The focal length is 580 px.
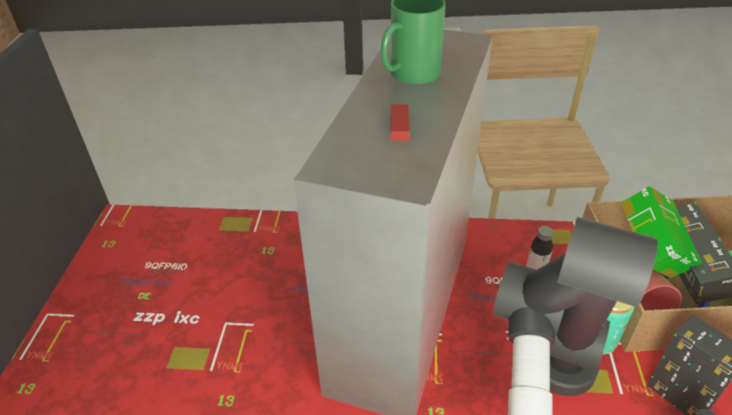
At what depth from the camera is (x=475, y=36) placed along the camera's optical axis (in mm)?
1017

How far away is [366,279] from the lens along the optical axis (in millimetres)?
810

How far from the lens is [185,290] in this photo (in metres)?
1.260

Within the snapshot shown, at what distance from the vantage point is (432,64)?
88.6cm

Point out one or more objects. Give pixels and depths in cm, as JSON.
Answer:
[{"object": "bottle", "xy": [540, 248], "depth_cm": 120.4}, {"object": "block", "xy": [400, 122], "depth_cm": 79.5}, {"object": "mug", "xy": [414, 41], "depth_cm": 85.3}, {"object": "box", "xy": [663, 226], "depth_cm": 110.9}]

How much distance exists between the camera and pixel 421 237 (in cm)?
72.3

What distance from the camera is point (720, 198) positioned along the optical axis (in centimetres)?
127.5

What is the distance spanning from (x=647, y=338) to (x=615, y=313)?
11.9 centimetres

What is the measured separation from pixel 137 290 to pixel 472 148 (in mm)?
772

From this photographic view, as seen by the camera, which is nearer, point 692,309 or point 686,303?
point 692,309

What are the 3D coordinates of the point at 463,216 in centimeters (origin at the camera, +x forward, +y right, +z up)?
(115.4, 19.2, -1.8)

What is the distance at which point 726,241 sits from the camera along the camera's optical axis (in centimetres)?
133.4

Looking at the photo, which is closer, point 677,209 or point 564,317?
point 564,317

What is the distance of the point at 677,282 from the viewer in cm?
124.7

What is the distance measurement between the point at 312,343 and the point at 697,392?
2.249 ft

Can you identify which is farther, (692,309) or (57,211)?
(57,211)

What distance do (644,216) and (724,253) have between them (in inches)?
6.28

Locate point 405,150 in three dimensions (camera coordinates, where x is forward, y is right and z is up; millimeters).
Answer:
(770, 52, 75)
